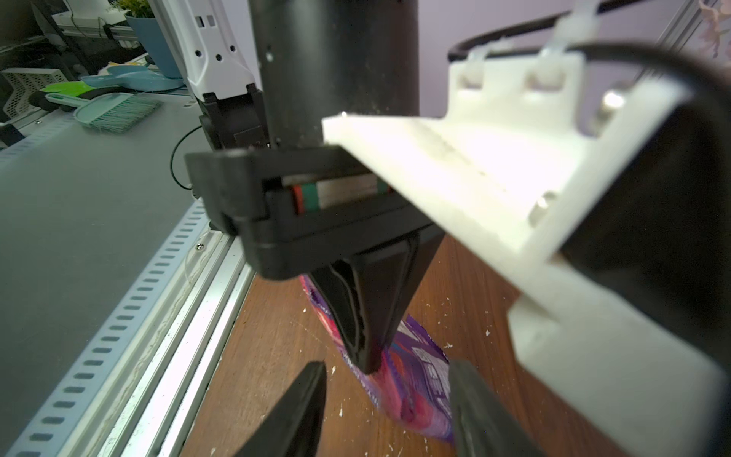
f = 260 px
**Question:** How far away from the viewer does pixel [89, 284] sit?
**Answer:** Around 0.315 m.

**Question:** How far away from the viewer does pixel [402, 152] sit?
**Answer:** Around 0.054 m.

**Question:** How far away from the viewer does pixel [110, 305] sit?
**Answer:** Around 0.298 m.

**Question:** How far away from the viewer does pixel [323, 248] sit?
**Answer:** Around 0.067 m.

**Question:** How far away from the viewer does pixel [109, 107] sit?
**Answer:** Around 0.588 m.

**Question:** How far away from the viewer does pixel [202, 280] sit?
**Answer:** Around 0.324 m.

